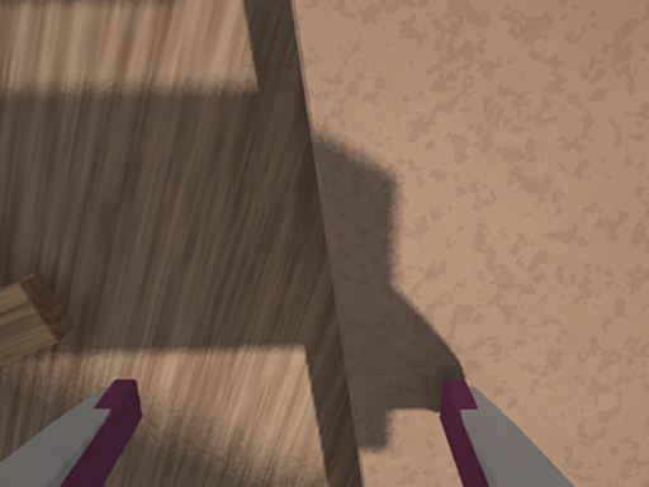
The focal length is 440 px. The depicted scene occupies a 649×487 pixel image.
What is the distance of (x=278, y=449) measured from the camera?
167mm

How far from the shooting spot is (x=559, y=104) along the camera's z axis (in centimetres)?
9.3

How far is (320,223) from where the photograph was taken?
143mm

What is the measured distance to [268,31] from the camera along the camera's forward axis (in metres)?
0.126

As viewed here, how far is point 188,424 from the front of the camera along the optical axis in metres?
0.162

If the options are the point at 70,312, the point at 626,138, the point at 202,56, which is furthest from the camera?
the point at 70,312

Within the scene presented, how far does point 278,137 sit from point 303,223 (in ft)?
0.092

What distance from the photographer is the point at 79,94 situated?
0.129 m

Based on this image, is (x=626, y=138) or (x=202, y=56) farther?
(x=202, y=56)

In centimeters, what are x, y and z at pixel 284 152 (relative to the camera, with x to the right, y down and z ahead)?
(-1.2, -2.8, 13.6)

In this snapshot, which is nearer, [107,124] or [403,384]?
[403,384]

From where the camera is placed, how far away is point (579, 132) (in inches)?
3.71

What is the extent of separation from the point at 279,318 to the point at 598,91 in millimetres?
110

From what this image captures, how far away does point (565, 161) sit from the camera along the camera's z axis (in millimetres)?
96

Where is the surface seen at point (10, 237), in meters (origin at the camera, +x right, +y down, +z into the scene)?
(-0.100, -0.002, 0.140)

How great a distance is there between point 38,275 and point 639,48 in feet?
0.565

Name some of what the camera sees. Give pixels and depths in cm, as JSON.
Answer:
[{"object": "box", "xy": [487, 222], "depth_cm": 9.9}]

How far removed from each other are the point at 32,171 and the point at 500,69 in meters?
0.134
